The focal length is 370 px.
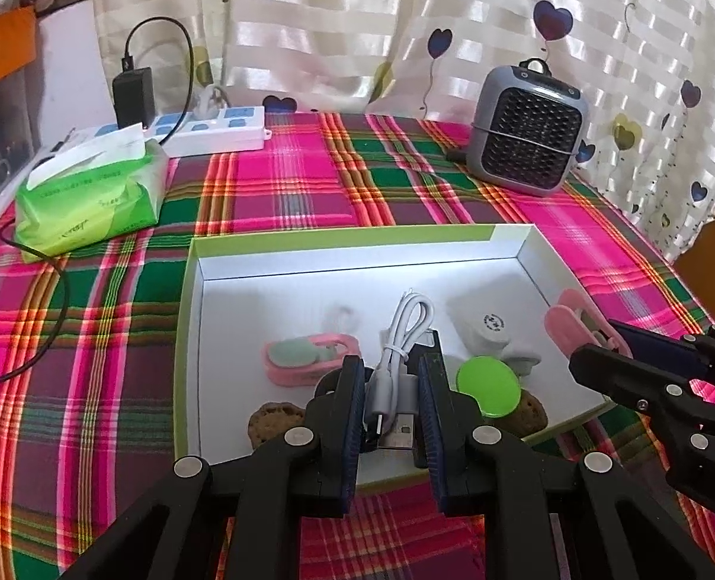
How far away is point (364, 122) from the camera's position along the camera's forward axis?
0.45m

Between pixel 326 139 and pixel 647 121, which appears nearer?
pixel 326 139

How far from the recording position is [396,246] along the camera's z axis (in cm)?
23.8

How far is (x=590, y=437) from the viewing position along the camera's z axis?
0.17 metres

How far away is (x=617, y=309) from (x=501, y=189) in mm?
182

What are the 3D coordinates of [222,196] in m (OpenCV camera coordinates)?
(-0.118, -0.079, 0.292)

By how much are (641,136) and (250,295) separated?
2.419ft

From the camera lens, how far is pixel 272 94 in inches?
16.44

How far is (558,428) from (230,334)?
18.2 centimetres

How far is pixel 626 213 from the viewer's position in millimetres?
646

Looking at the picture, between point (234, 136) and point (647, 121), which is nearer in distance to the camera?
point (234, 136)

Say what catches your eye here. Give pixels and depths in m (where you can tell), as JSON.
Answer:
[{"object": "green disc", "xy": [488, 389], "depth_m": 0.160}, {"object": "bench", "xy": [94, 344], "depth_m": 0.180}, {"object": "white box", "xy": [366, 250], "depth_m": 0.234}, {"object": "bundled white cable", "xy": [399, 344]}]

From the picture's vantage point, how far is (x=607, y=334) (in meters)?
0.14

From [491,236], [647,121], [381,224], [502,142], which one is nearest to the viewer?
[491,236]

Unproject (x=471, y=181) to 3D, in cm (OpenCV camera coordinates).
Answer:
(12.2, -11.8, 36.8)

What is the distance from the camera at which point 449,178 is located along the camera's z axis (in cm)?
36.8

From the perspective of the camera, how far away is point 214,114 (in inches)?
14.03

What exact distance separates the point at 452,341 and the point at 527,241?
113 mm
